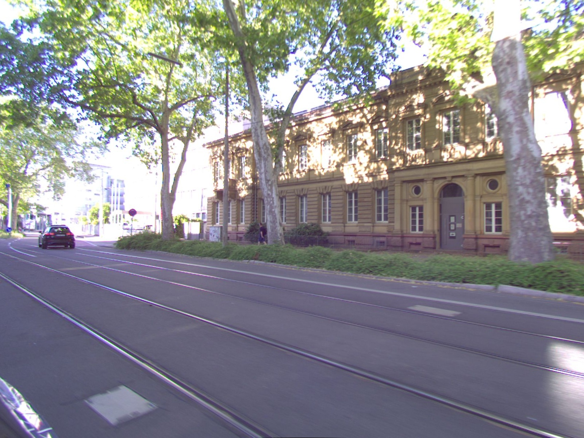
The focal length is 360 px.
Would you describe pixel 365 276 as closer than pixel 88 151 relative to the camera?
Yes

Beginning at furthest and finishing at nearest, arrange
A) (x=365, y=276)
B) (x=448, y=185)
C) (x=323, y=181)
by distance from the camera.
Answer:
1. (x=323, y=181)
2. (x=448, y=185)
3. (x=365, y=276)

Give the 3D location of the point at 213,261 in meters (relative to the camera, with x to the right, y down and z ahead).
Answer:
(-3.58, 1.91, 16.88)

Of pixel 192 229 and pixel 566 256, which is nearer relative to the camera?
pixel 566 256

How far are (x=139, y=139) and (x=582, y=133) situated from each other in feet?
98.6

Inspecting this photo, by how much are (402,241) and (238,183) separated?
18.4 metres

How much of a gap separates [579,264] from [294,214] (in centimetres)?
2294

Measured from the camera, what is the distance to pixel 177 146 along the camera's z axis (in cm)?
3113

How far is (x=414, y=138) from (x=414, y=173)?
2.31 meters

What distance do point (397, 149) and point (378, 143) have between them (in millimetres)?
2645

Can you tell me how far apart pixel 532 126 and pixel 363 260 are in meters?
6.23

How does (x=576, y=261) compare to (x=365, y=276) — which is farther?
(x=365, y=276)

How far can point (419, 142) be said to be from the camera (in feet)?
73.7

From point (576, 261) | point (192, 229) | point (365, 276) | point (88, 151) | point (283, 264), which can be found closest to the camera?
point (576, 261)

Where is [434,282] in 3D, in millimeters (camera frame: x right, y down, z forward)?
(3953, 1710, 9982)

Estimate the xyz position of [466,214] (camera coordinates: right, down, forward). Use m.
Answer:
(9.80, -0.23, 20.12)

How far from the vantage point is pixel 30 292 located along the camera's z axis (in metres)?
7.93

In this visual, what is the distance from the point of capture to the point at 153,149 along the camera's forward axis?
3450 centimetres

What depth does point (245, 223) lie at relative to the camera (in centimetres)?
3460

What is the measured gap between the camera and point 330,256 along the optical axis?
14.4 metres

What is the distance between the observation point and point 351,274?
12.0 meters

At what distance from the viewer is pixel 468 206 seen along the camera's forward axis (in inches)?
779

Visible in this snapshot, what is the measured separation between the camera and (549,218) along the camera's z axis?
8.91m
